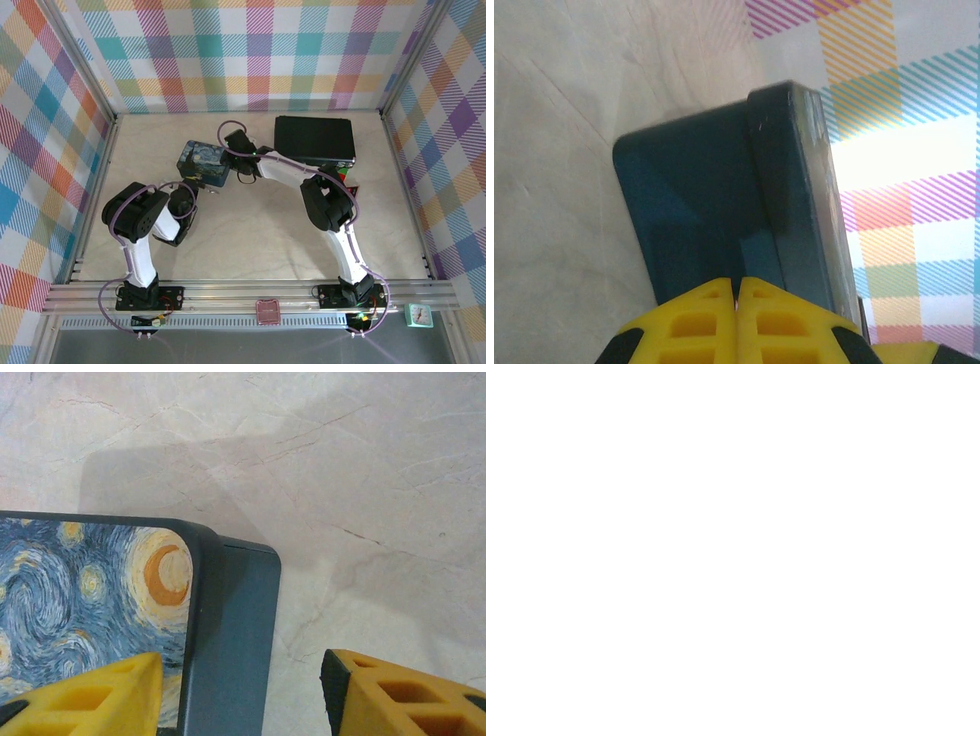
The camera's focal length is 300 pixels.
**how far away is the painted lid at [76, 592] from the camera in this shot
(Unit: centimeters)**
11.4 centimeters

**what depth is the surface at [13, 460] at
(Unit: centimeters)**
30.1 centimeters

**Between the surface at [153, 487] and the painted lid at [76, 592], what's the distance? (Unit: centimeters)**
10.8 centimeters

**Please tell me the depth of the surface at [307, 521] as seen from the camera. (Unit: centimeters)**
15.0 centimeters

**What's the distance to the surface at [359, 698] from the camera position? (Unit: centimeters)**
6.6 centimeters

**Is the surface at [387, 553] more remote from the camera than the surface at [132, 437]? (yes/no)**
No

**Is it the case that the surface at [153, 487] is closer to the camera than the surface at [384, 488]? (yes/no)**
No

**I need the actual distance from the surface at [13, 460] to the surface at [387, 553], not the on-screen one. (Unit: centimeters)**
35.4 centimeters

